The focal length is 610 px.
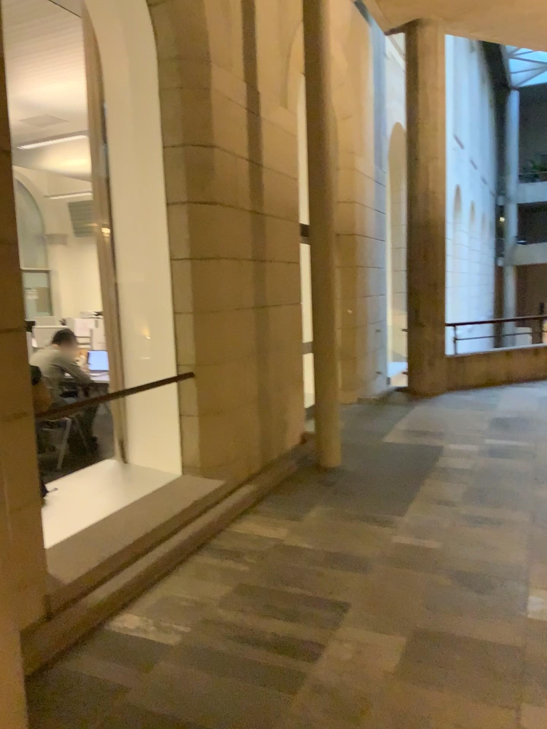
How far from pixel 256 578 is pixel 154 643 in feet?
2.32

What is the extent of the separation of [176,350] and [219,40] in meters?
2.27

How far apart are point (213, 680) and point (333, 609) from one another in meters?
0.71

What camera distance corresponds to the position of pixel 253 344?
4.95 meters

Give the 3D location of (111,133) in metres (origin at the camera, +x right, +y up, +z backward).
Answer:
(-1.24, 1.72, -4.66)

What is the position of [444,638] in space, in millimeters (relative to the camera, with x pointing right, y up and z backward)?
(725, -1186, -2549)

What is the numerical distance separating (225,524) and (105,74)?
345cm

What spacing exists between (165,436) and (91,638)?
2.07 metres

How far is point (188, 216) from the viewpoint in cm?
431

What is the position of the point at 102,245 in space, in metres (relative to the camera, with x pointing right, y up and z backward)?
(-1.36, 0.89, -4.84)

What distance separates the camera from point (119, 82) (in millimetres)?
4527

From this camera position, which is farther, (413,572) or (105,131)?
(105,131)

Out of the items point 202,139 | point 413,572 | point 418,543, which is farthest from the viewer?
point 202,139

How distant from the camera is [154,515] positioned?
376cm

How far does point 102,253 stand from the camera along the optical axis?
4.86m

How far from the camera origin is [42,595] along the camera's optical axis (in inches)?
110

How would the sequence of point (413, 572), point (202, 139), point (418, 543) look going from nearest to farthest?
point (413, 572) → point (418, 543) → point (202, 139)

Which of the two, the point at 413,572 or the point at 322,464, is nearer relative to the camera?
the point at 413,572

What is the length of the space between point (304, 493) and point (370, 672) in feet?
6.69

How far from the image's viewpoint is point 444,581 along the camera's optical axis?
3029 mm

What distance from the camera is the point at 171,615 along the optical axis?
2805mm

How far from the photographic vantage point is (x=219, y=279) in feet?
14.7

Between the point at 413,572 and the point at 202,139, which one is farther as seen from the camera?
the point at 202,139
